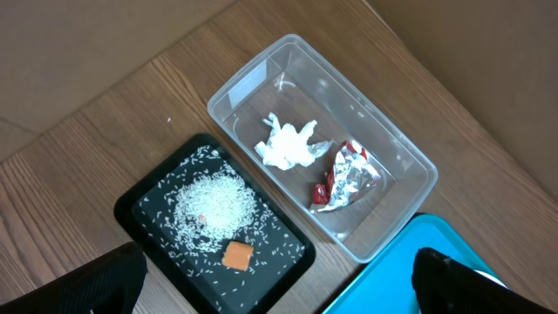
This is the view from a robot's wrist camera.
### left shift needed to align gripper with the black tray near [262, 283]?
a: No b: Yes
b: Yes

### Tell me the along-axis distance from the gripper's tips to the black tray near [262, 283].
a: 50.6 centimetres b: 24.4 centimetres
b: 24.4 centimetres

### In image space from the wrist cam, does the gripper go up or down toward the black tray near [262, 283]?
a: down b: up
a: down

